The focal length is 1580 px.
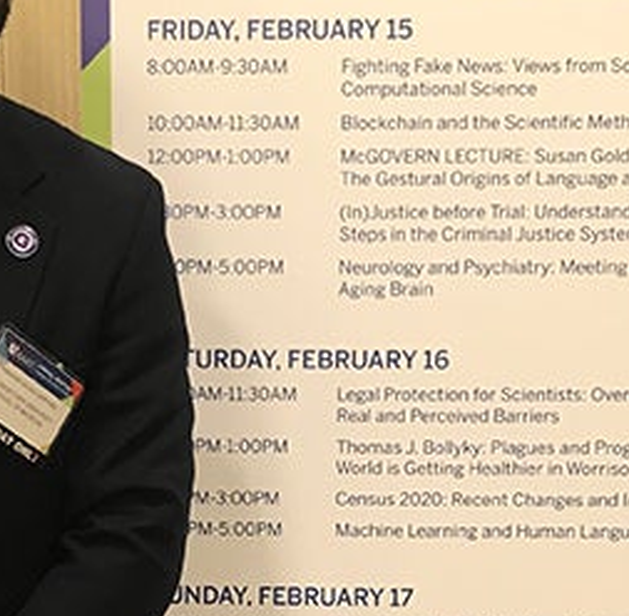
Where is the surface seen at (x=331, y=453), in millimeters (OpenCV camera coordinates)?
(18, 155, 1689)

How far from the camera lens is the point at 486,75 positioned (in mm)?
1652

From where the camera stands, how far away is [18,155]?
4.76ft

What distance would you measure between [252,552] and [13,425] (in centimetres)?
42

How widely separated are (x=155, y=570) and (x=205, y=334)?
0.34m

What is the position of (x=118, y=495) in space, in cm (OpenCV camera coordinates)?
(-18, 17, 142)

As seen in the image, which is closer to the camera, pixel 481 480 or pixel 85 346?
pixel 85 346

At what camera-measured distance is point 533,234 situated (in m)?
1.67

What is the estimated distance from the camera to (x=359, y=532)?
1699 millimetres

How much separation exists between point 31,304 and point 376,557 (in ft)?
1.70

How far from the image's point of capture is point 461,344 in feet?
5.51

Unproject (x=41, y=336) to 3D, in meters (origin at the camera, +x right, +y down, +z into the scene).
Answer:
(-0.25, 0.03, 1.41)

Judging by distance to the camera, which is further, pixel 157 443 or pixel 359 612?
pixel 359 612

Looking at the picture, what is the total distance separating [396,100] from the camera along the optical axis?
5.41ft

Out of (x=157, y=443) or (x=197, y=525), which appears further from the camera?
(x=197, y=525)

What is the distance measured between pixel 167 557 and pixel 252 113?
0.49 m

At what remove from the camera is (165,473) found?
1436 millimetres

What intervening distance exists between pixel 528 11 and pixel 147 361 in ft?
1.81

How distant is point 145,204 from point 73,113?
18.7 inches

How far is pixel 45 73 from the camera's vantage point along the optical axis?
1907 millimetres

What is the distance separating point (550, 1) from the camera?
1.65m
